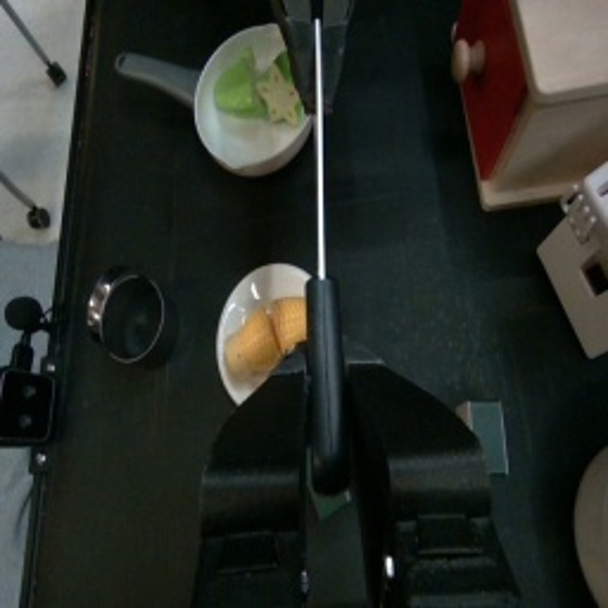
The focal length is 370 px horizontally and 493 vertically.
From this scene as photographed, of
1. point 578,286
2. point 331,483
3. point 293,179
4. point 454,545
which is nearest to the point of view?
point 454,545

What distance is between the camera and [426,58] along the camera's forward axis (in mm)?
394

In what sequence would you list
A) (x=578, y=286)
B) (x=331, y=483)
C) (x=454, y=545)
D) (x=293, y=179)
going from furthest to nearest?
(x=293, y=179), (x=578, y=286), (x=331, y=483), (x=454, y=545)

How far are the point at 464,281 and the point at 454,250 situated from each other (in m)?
0.02

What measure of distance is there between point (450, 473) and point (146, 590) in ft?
0.98

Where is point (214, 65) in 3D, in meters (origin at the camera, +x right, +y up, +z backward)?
(-0.091, 0.178, -0.372)

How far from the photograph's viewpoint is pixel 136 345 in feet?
1.09

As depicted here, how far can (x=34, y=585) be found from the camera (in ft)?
0.97

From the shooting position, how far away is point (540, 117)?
0.24 meters

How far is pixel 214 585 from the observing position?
0.212 ft

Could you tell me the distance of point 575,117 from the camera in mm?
241

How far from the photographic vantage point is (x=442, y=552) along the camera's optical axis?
67 mm

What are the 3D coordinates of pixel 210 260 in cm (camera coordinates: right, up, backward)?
(-9.2, 3.0, -35.8)

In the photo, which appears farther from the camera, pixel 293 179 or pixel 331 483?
pixel 293 179

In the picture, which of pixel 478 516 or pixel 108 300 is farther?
pixel 108 300

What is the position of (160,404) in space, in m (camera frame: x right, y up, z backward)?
(-0.127, -0.067, -0.325)

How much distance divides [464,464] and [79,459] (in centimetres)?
34.5

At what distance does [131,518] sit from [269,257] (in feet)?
0.66

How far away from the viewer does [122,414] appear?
326mm

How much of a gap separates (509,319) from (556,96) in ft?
0.44

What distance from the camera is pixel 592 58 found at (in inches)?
9.01

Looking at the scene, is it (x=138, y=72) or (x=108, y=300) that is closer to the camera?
(x=108, y=300)

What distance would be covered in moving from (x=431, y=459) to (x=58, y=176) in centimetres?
163.2
